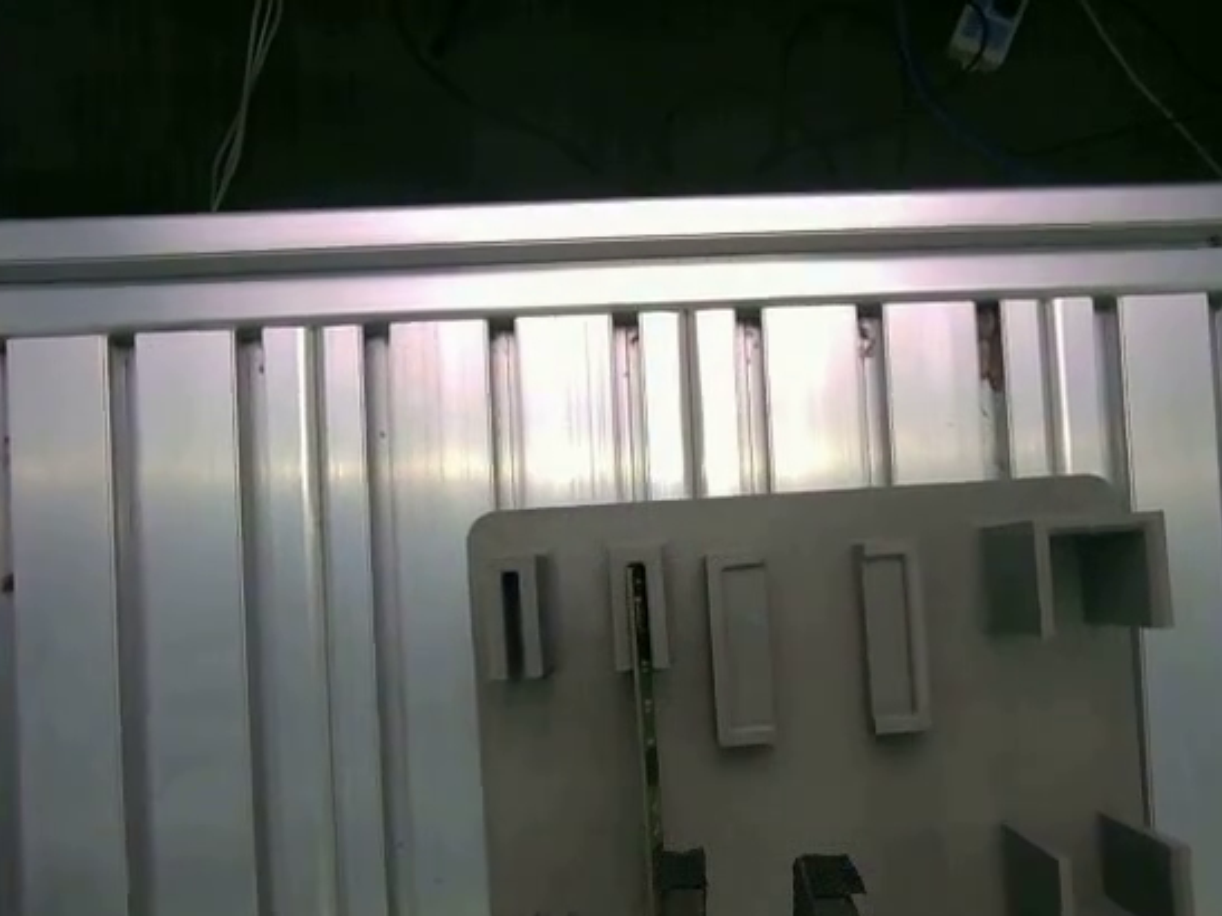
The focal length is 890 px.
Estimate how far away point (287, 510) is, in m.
0.279
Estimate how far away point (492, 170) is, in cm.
109.5
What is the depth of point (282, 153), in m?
1.087
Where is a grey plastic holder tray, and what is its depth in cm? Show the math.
Position in the image: (892, 664)
Opposite edges: (486, 799), (1140, 758)
Size in the image = √((1140 - 486)² + (799 - 758)²) = 655 px
Real size ≈ 20.6 cm
Depth = focal length × real size / size in the image = 890 × 20.6 / 655 = 28.0 cm
